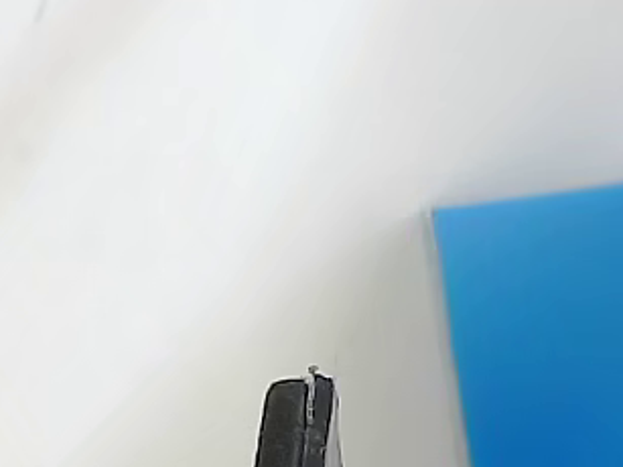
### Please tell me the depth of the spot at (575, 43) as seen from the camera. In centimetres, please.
Depth: 21.5 cm.

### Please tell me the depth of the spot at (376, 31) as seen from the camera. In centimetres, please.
Depth: 21.6 cm.

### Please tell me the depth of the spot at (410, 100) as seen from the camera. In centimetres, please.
Depth: 21.6 cm.

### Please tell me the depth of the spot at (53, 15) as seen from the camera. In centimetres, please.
Depth: 21.7 cm.

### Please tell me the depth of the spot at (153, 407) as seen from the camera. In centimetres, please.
Depth: 21.7 cm.

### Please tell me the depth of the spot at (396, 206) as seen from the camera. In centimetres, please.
Depth: 21.6 cm.

